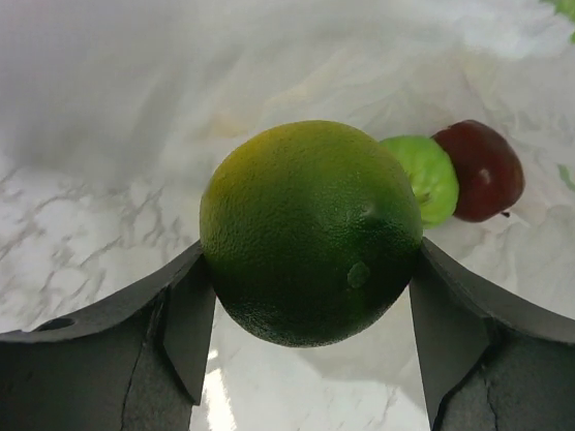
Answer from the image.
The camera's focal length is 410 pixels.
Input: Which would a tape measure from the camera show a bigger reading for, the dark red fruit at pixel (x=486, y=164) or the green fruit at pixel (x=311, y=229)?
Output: the dark red fruit
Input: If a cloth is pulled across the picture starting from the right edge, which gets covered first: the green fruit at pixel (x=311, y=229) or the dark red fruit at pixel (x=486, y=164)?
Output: the dark red fruit
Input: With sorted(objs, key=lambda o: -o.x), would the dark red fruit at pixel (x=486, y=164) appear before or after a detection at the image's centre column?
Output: before
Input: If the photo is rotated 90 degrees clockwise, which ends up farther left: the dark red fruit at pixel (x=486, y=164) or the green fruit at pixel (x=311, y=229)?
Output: the green fruit
